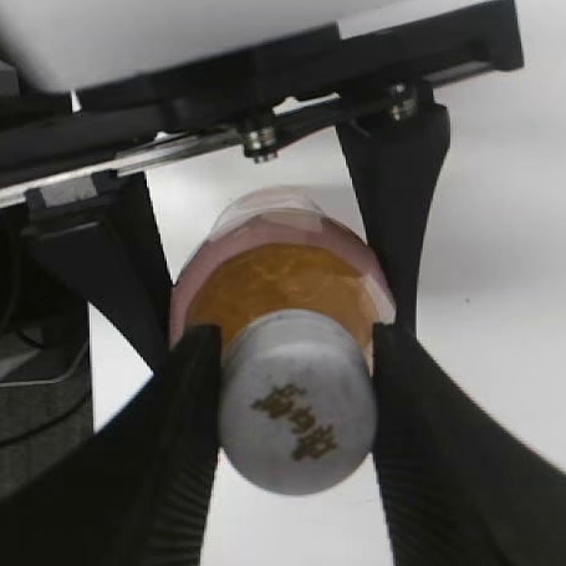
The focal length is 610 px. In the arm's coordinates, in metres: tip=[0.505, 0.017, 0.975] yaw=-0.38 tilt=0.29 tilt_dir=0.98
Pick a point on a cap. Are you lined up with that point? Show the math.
Cap: at (296, 421)
Going straight down, the gripper lands at: (299, 372)
Offset right in the image ≈ -0.002 m
Offset up in the image ≈ -0.003 m
Image right, in the arm's axes = (cos(yaw), sin(yaw)) = (cos(-0.38), sin(-0.38)) = (0.929, -0.371)
Image up, in the arm's axes = (-sin(yaw), cos(yaw)) = (0.371, 0.929)
Move = offset right × image right + offset up × image up = -0.002 × (0.929, -0.371) + (-0.003) × (0.371, 0.929) = (-0.003, -0.002) m
Target = tip + move = (0.505, 0.017) + (-0.003, -0.002) = (0.502, 0.015) m
Length of the move = √((-0.003)² + (-0.002)²) = 0.004 m
Lined up (within 0.02 m)? 0.004 < 0.02, so yes
